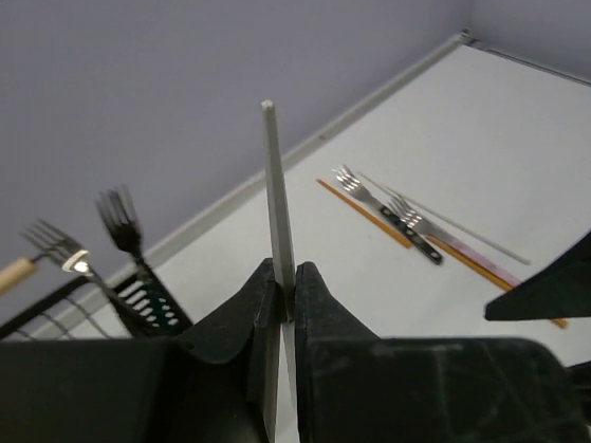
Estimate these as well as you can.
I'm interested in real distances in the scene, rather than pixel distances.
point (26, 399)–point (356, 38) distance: 0.727 meters
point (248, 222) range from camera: 0.630 meters
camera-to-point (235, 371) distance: 0.056 meters
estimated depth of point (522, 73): 0.708 meters
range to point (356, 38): 0.675 meters
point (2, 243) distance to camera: 0.506 meters
